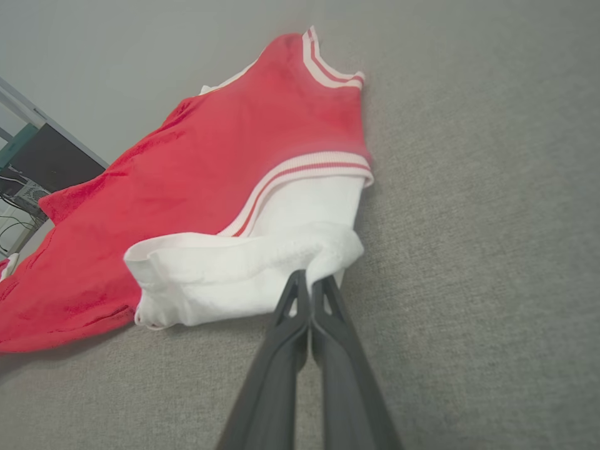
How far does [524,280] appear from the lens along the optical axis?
10.0cm

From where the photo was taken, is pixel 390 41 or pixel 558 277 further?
pixel 390 41

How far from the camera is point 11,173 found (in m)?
1.15

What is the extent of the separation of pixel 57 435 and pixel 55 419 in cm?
1.3

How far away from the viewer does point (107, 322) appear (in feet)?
0.67

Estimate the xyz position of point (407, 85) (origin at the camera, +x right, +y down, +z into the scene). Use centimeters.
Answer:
(6.4, -8.2, 18.7)

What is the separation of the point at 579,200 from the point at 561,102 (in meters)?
0.05

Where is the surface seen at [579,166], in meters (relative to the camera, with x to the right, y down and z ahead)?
(0.103, -0.022, 0.110)

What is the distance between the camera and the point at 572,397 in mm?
79

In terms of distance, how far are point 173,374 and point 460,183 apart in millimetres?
168

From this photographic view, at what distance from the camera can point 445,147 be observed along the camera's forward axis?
0.14 metres

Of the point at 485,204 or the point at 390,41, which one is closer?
the point at 485,204

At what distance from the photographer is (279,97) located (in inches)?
10.08

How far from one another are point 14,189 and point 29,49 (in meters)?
0.77

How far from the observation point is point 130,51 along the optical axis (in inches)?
27.46

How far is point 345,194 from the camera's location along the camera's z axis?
13.7 cm

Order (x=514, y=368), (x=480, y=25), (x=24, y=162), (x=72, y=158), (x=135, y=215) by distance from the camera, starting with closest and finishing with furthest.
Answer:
(x=514, y=368) < (x=480, y=25) < (x=135, y=215) < (x=24, y=162) < (x=72, y=158)

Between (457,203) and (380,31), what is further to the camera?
(380,31)

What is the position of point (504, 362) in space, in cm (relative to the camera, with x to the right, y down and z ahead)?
(6.4, 4.3, 9.1)

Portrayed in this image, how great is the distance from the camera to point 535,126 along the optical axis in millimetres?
128

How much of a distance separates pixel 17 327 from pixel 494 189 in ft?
1.18

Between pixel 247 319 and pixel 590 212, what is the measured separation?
5.65 inches

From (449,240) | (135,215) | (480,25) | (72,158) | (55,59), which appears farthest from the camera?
(72,158)
